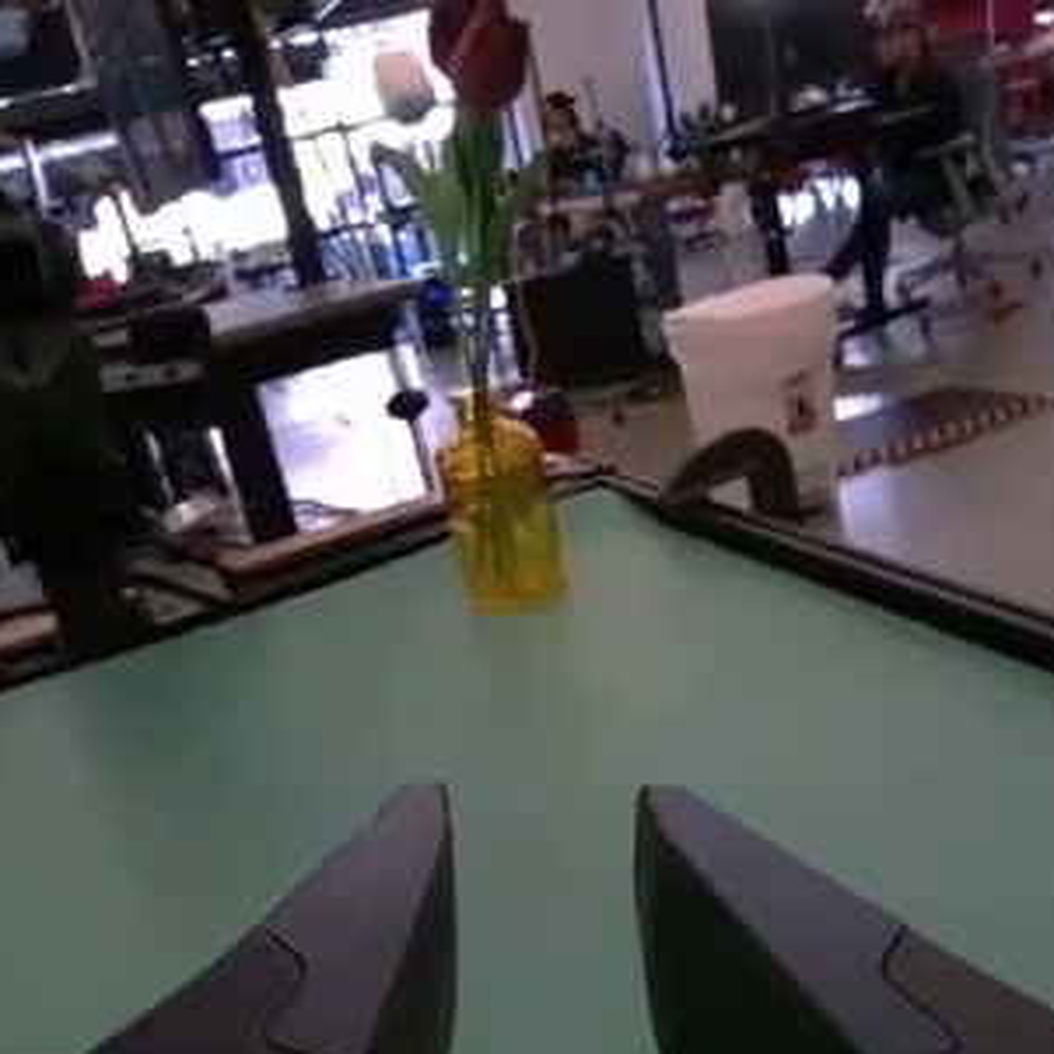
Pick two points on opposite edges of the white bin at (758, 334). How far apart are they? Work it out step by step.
Actual span ≈ 39.8 cm
Edges: (688, 392), (835, 392)
Span in the image = 835 - 688 = 147 px
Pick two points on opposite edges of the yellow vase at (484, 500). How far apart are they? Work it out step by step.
Actual span ≈ 6.2 cm
Edges: (445, 509), (548, 488)
Span in the image = sqrt((548 - 445)^2 + (509 - 488)^2) = 105 px
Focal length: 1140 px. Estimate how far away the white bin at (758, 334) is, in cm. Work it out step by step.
Depth = focal length * actual span / span in the image = 1140 * 39.8 / 147 = 308.7 cm
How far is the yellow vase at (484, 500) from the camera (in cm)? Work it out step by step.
Depth = focal length * actual span / span in the image = 1140 * 6.2 / 105 = 67.3 cm
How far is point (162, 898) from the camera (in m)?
0.46
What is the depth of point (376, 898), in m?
0.08
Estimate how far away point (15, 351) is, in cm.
53.2
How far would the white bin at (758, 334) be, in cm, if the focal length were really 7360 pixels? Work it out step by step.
Depth = focal length * actual span / span in the image = 7360 * 39.8 / 147 = 1992.7 cm
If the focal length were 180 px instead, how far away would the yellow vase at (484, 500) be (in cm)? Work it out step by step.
Depth = focal length * actual span / span in the image = 180 * 6.2 / 105 = 10.6 cm
